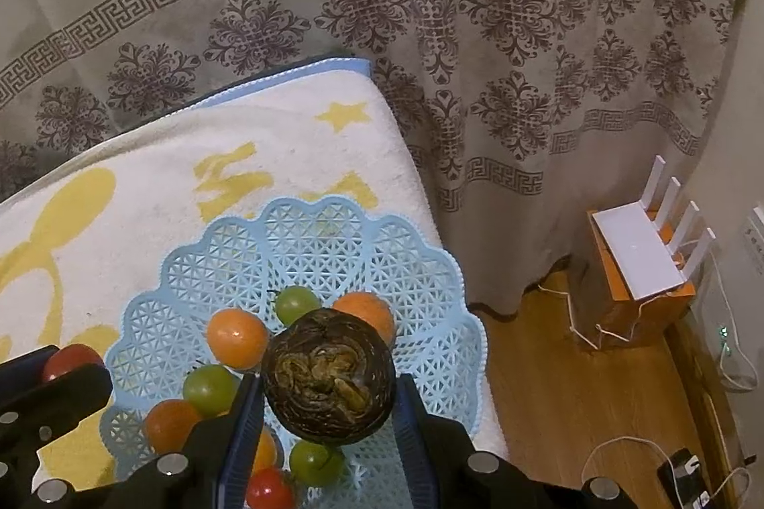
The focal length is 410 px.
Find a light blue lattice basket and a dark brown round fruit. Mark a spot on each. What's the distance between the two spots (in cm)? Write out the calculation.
Light blue lattice basket: at (326, 245), depth ≈ 26.1 cm
Dark brown round fruit: at (326, 371), depth ≈ 10.7 cm
Gap in the image plane ≈ 4.7 cm
Depth gap = 26.1 − 10.7 = 15.4 cm
Total distance = √(gap in the image plane² + depth gap²) = √(4.7² + 15.4²) = 16.1 cm
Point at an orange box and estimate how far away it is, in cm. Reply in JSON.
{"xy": [602, 302], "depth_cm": 72.6}
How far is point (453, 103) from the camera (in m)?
0.451
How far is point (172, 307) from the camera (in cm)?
25.8
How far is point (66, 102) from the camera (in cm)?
48.5
